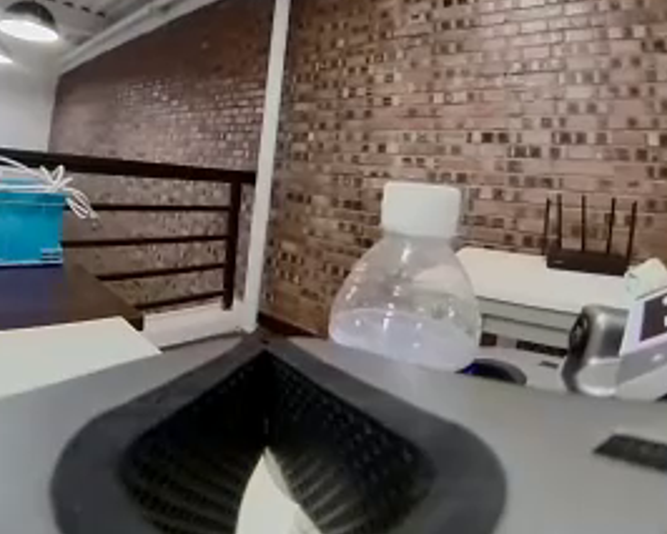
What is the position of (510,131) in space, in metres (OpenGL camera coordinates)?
(0.742, 0.511, -1.470)

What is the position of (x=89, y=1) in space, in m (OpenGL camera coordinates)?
(-2.653, 2.861, -2.881)

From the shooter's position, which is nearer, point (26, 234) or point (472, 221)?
point (26, 234)

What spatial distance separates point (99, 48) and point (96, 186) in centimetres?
171.9

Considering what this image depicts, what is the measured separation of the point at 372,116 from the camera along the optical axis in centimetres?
177.8

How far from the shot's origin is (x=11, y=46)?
286.2cm

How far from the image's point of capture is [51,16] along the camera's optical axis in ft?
5.692

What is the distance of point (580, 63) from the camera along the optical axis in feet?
4.156

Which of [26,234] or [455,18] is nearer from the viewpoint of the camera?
[26,234]

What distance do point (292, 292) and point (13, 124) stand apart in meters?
4.114

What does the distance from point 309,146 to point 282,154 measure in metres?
0.196

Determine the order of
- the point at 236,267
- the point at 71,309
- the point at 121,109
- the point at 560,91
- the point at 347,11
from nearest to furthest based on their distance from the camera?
1. the point at 71,309
2. the point at 560,91
3. the point at 347,11
4. the point at 236,267
5. the point at 121,109

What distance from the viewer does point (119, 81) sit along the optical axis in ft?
10.022

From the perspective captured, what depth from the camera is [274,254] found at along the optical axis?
218.8cm

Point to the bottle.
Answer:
(412, 289)

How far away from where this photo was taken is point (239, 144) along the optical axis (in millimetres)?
2278

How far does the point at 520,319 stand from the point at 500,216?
0.805 m

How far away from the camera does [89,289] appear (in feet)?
1.826
